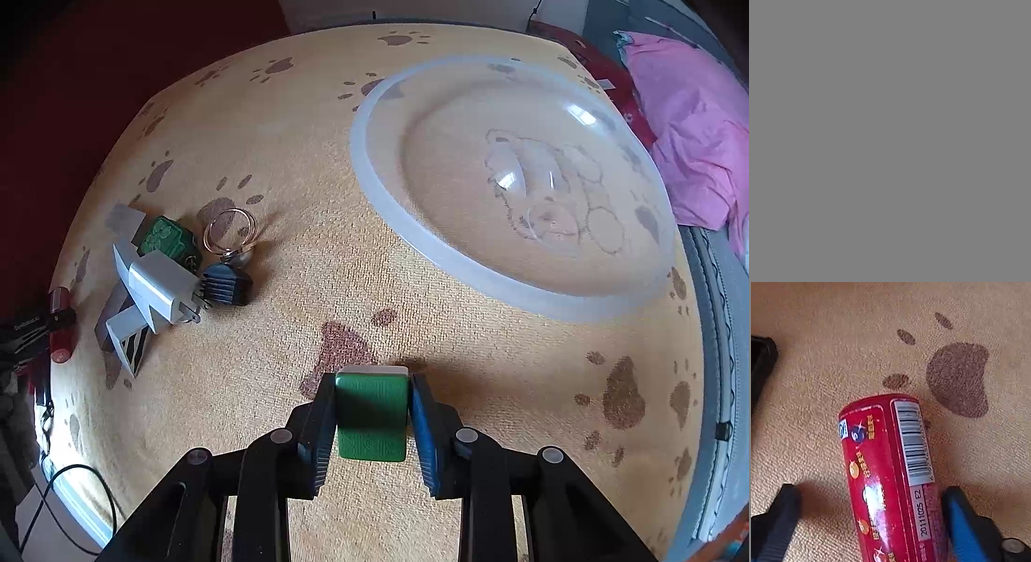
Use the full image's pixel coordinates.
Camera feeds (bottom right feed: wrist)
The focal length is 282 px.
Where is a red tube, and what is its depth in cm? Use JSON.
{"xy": [895, 503], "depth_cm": 9.6}
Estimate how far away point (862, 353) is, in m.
0.142
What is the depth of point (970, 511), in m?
0.094
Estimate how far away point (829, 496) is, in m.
0.122
